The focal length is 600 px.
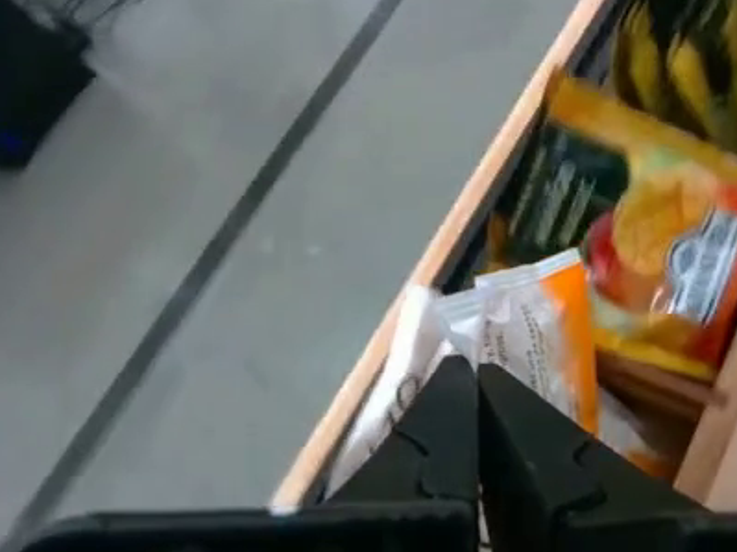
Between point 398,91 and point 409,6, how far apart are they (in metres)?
0.303

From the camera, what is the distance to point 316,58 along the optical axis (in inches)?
67.85

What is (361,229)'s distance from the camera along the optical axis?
1369 millimetres

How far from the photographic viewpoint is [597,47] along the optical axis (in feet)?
0.830

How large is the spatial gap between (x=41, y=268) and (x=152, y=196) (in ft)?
1.347

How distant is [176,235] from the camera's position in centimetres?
166.2

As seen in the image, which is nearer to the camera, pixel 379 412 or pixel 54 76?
pixel 379 412

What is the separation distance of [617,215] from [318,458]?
0.145 metres

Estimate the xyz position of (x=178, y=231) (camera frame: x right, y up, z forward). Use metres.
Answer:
(-0.507, 0.119, 1.665)

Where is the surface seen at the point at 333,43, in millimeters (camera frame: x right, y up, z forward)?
(-96, 659, 1717)

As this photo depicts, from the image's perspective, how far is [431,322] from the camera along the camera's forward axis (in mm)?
166

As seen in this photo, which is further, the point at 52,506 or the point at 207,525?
the point at 52,506

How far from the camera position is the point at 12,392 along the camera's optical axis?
5.508 ft

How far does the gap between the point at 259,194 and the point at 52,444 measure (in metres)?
0.794

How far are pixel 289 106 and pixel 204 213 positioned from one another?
0.376 metres

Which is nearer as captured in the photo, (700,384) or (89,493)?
(700,384)

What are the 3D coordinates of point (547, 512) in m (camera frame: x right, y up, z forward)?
(0.019, -0.025, 0.061)

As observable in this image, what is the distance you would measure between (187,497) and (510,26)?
1288 mm

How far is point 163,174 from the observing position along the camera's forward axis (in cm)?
180.8

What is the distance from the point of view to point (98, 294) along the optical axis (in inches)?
66.95

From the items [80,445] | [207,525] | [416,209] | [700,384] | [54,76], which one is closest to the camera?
[207,525]

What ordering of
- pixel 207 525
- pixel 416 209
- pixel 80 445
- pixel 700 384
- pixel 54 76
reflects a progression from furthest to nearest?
pixel 54 76 > pixel 80 445 > pixel 416 209 > pixel 700 384 > pixel 207 525

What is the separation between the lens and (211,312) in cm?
147.9
